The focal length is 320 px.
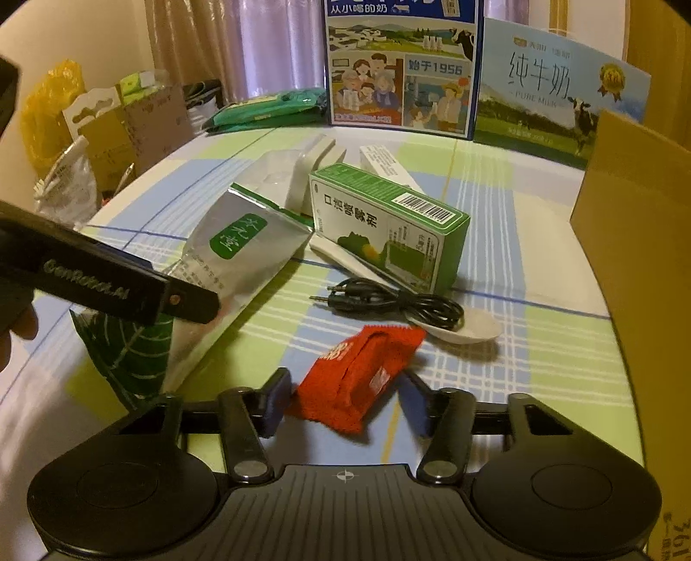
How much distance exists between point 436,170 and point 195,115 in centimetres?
124.9

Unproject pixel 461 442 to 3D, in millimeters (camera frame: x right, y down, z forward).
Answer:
(27, 34, 66)

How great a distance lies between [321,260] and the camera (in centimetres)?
24.1

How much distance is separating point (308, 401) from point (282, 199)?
0.687 ft

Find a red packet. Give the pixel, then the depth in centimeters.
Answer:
(358, 375), 14.1 centimeters

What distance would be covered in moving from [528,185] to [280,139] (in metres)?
0.349

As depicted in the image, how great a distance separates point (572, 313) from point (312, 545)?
23.2 centimetres

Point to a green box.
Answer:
(388,225)

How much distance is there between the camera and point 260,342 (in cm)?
19.0

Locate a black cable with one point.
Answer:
(397, 302)

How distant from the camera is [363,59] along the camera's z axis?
370 millimetres

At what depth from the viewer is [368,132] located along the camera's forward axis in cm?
43.8

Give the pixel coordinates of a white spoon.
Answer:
[462, 330]

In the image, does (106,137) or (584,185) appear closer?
(584,185)

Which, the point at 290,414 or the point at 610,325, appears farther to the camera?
the point at 610,325

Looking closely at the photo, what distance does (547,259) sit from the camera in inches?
9.19

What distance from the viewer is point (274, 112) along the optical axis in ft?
1.489

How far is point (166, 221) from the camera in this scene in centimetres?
29.5

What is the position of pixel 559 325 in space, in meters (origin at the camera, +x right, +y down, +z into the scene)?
(0.147, 0.018, 0.187)

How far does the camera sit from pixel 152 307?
111mm

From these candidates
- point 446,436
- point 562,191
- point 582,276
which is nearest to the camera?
point 446,436

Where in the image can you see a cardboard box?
(638, 258)
